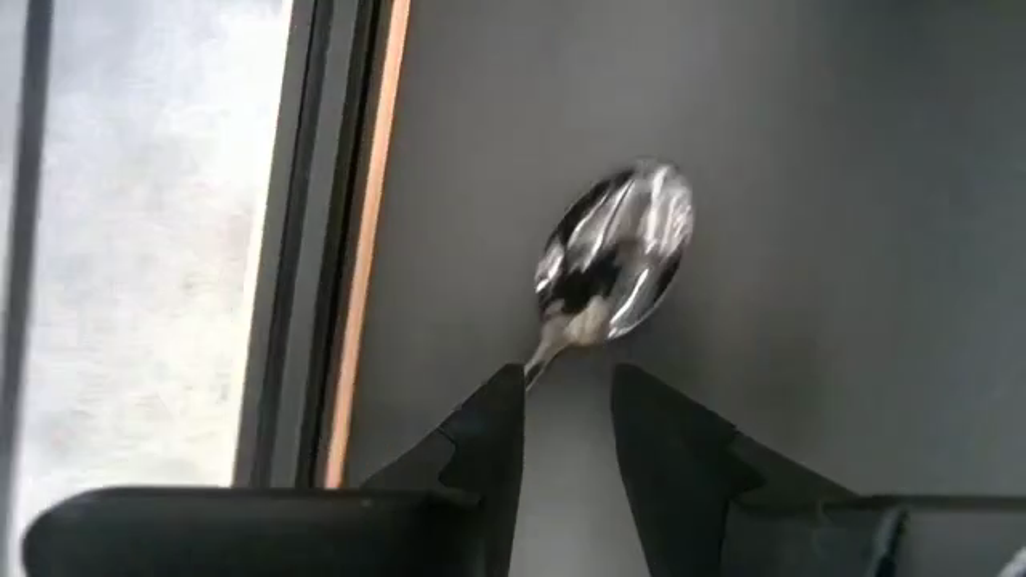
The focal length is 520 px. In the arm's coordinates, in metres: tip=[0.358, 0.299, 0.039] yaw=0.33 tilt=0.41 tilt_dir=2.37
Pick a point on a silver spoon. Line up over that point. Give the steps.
Silver spoon: at (621, 234)
Spot straight below the gripper: (581, 360)
Gap right in the picture ≈ 0.011 m
Gap up in the picture ≈ 0.034 m
Picture right, in the arm's axes = (cos(yaw), sin(yaw)) = (cos(0.33), sin(0.33)) = (0.946, 0.324)
Picture up, in the arm's axes = (-sin(yaw), cos(yaw)) = (-0.324, 0.946)
Move = gap right * picture right + gap up * picture up = 0.011 * (0.946, 0.324) + 0.034 * (-0.324, 0.946) = (-0.001, 0.036) m
New position = tip + move = (0.358, 0.299) + (-0.001, 0.036) = (0.357, 0.335) m
Length of the move = sqrt((-0.001)^2 + 0.036^2) = 0.036 m
Lined up already (within 0.02 m)? 0.036 >= 0.02, so no
